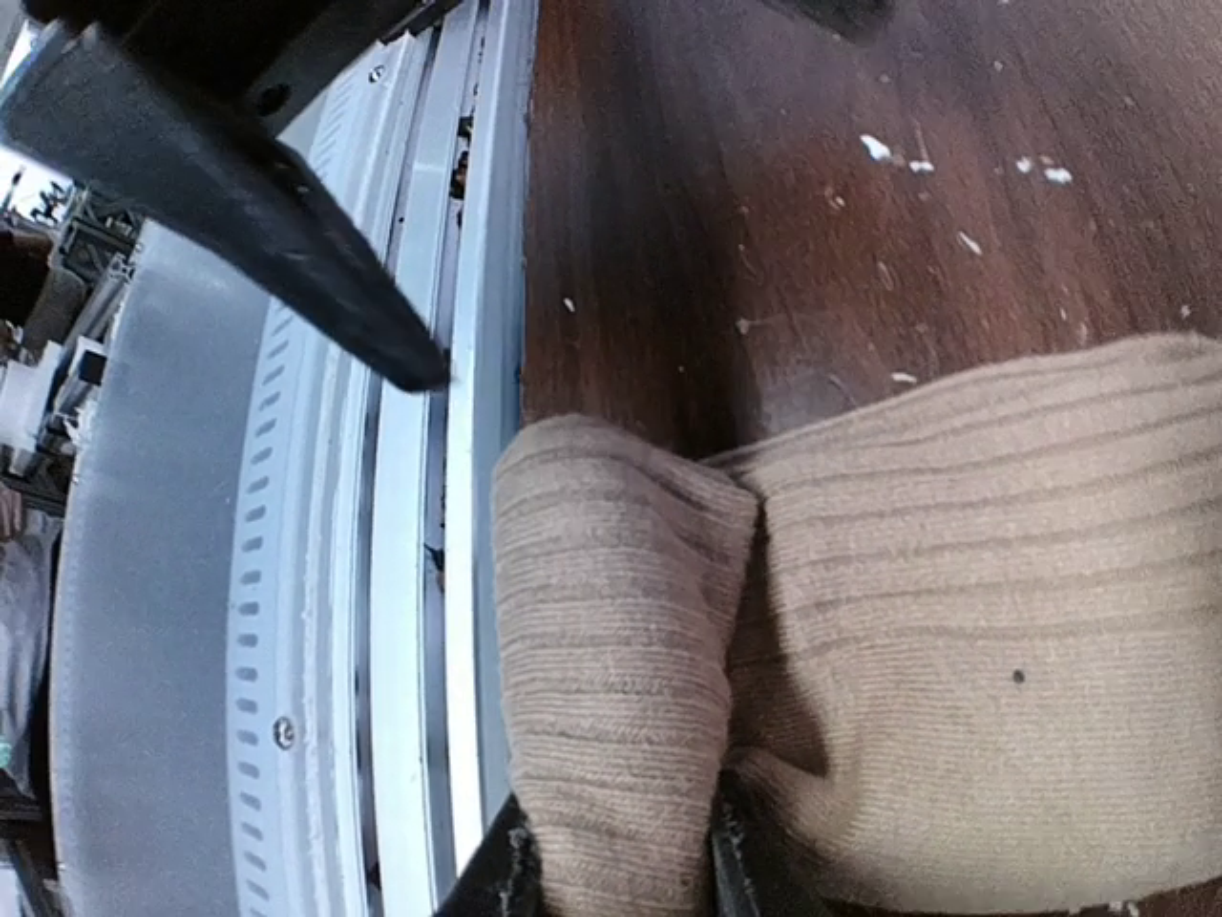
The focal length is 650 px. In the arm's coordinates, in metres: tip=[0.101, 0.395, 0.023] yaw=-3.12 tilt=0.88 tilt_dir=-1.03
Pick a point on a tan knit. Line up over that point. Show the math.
Tan knit: pixel (969, 702)
Spot straight below the gripper: (679, 785)
Gap right in the image ~ 0.051 m
Gap up in the image ~ 0.013 m
Image right, in the arm's axes = (cos(yaw), sin(yaw)) = (cos(-3.12), sin(-3.12)) = (-1.000, -0.022)
Image up, in the arm's axes = (-sin(yaw), cos(yaw)) = (0.022, -1.000)
Move = gap right * image right + gap up * image up = 0.051 * (-1.000, -0.022) + 0.013 * (0.022, -1.000) = (-0.051, -0.014) m
Goal = tip + move = (0.101, 0.395) + (-0.051, -0.014) = (0.050, 0.381) m
Length of the move = sqrt((-0.051)**2 + (-0.014)**2) = 0.053 m
Lined up before the move (within 0.02 m)? 0.053 >= 0.02, so no
